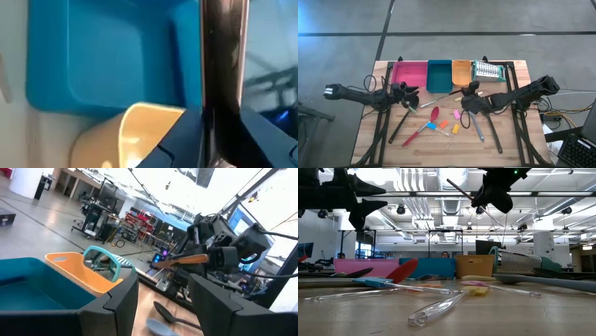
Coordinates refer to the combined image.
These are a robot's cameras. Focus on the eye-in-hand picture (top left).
- Distance, the spot at x=5, y=93 to the wooden-handled knife at x=225, y=11?
- 0.250 m.
- Which is at less depth: the wooden-handled knife at x=225, y=11 or the spot at x=5, y=93?
- The wooden-handled knife at x=225, y=11.
- Tell me how far into the scene the spot at x=272, y=40 sits, measured from the camera.
- 3.427 m.
- Say the depth of the spot at x=206, y=145.
- 0.090 m.
